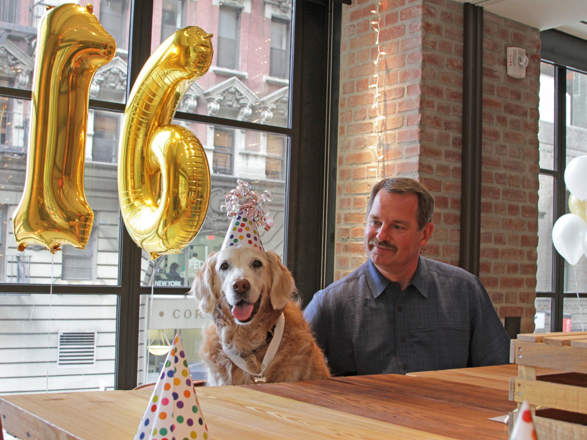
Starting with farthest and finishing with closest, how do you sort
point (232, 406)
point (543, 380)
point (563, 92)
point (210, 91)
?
point (563, 92), point (210, 91), point (232, 406), point (543, 380)

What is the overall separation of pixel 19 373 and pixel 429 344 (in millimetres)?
1816

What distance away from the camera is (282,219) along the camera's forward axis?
11.4 feet

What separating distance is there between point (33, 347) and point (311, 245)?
1552 millimetres

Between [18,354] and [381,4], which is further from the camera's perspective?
[381,4]

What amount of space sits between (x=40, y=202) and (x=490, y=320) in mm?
1985

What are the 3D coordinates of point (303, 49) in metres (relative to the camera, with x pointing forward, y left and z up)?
(3.57, -0.06, 0.99)

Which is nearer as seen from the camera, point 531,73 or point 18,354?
point 18,354

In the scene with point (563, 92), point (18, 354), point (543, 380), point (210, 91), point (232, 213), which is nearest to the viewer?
point (543, 380)

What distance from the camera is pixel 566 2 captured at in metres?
3.34

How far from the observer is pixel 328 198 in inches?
140

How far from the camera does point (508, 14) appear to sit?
3520 mm

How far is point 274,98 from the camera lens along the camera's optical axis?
348 centimetres

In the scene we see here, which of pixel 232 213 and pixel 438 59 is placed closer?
pixel 232 213

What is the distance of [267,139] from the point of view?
11.3ft

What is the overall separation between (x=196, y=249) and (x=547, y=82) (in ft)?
10.2

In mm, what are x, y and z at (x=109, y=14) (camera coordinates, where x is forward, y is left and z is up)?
(2929, 878, 980)

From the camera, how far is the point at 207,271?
85.7 inches

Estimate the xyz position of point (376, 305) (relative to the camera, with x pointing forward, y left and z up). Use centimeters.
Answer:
(221, -30, -30)

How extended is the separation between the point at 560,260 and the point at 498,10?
7.02 feet

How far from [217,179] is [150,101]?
272 centimetres

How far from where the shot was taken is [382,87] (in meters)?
3.33

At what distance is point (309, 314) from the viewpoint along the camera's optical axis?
2308mm
